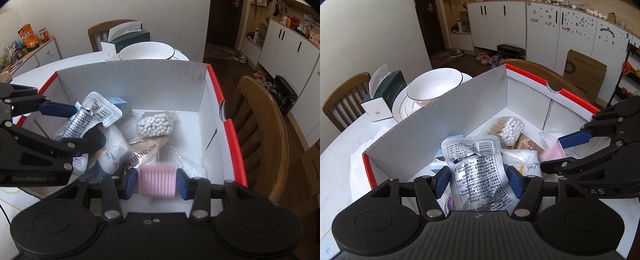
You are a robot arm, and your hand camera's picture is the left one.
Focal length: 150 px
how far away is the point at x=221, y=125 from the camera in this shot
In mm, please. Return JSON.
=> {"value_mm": 146}
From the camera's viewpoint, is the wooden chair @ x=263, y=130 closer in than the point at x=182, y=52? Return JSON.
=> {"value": true}
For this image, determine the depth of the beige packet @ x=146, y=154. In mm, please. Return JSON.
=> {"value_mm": 176}
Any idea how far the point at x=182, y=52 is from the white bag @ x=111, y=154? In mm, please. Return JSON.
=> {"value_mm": 1212}
